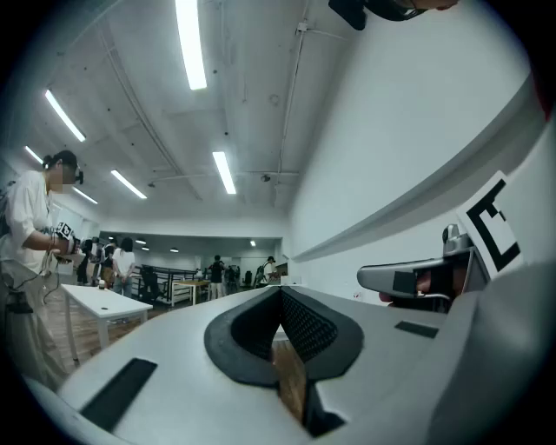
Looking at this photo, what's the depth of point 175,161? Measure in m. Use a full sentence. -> By my estimate, point 175,161 is 2.4 metres from the camera.
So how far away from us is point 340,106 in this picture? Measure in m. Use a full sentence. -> In camera coordinates, point 340,106 has a depth of 1.0 metres.
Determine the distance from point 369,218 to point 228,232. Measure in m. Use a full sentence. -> Point 369,218 and point 228,232 are 3.5 metres apart.
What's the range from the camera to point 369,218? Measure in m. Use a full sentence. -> The camera is separated from point 369,218 by 0.9 metres.
